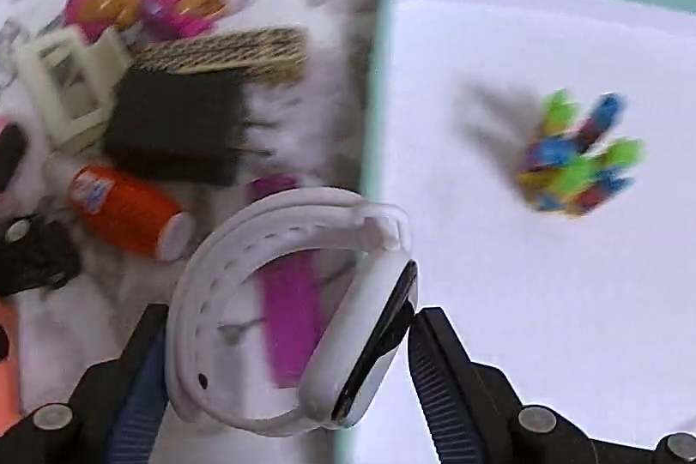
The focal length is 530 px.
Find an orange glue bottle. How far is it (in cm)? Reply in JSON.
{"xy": [130, 213], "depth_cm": 19.8}
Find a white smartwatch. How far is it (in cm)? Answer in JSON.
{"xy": [360, 338], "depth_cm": 10.2}
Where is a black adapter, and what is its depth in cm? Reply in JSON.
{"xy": [181, 126], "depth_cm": 20.3}
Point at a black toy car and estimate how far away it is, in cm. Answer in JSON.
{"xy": [4, 268], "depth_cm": 19.3}
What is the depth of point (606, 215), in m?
0.186
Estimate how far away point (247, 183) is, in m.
0.217
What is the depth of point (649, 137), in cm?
19.5
